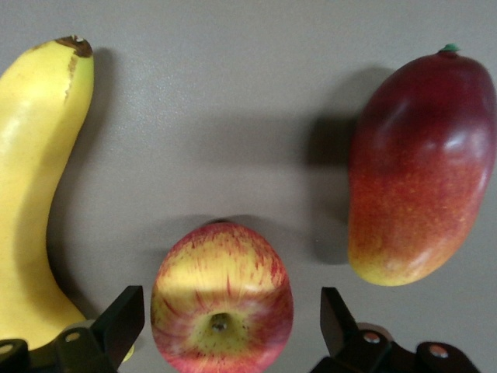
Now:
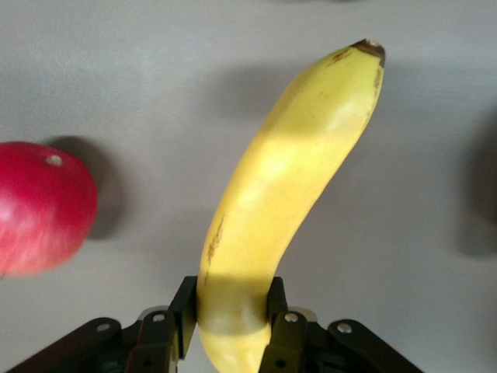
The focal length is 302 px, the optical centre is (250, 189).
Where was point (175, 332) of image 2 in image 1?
on the gripper
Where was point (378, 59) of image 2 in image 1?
moved
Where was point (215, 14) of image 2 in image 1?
out of view
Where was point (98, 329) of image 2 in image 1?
on the gripper
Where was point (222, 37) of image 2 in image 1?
out of view
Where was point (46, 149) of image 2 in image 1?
out of view
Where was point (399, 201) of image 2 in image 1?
[231, 196]
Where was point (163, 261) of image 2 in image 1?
out of view
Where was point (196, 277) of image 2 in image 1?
on the gripper
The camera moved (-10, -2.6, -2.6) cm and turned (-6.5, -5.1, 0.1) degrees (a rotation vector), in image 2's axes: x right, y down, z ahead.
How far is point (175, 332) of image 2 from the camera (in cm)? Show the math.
In image 1: it moves with the camera, so can't triangulate
Depth by eye ≈ 11.0 cm
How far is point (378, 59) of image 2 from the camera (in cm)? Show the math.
In image 1: it moved, so can't triangulate
Depth by eye ≈ 10.7 cm
